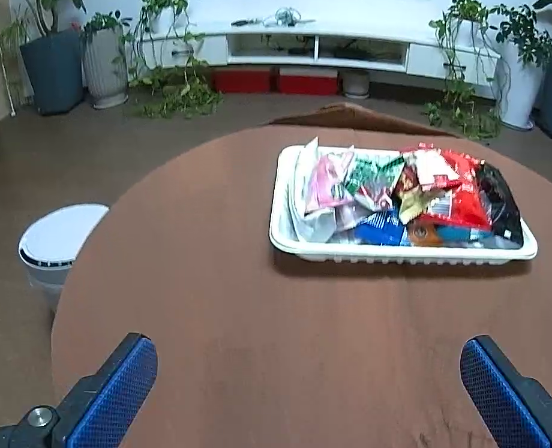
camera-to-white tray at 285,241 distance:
0.315 meters
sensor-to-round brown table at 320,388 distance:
0.231 meters
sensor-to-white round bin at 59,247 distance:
0.633 meters
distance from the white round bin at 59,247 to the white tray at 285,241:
0.536 meters
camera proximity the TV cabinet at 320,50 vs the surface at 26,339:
The surface at 26,339
